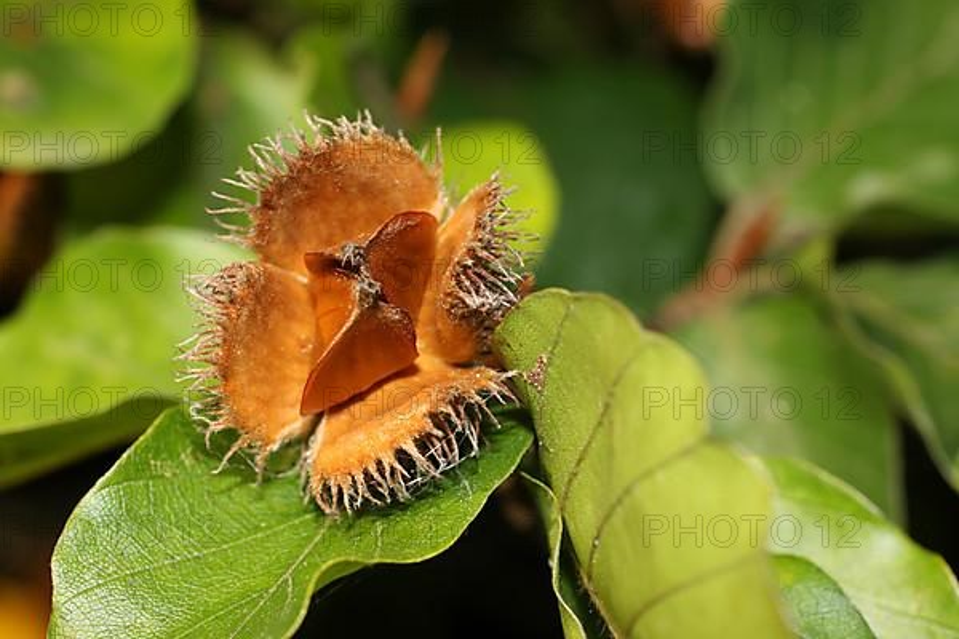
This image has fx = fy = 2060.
How wide does the brown beech nut measure? (Unit: mm) Roughly is fine. Say it as you would aloud.
thirty-nine millimetres
